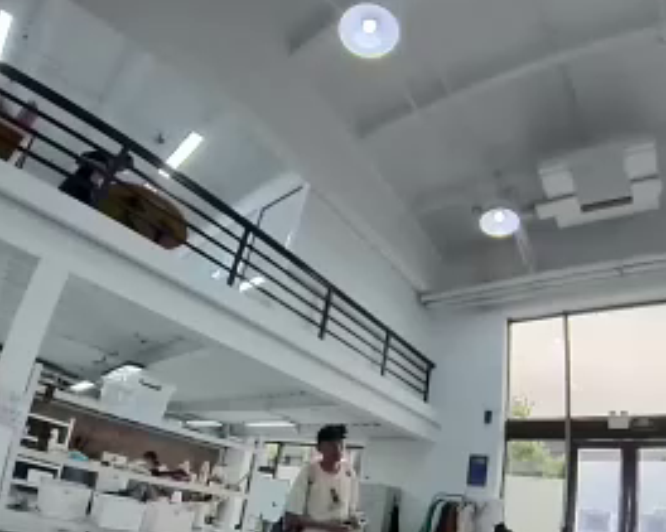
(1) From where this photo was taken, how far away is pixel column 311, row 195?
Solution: 4995 mm
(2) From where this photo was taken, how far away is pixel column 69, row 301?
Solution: 3387 mm
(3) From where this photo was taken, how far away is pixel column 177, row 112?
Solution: 5207 mm
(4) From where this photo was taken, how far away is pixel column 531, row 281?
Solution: 5348 mm
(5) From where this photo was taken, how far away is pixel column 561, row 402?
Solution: 4650 mm
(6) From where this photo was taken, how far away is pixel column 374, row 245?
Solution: 5681 mm
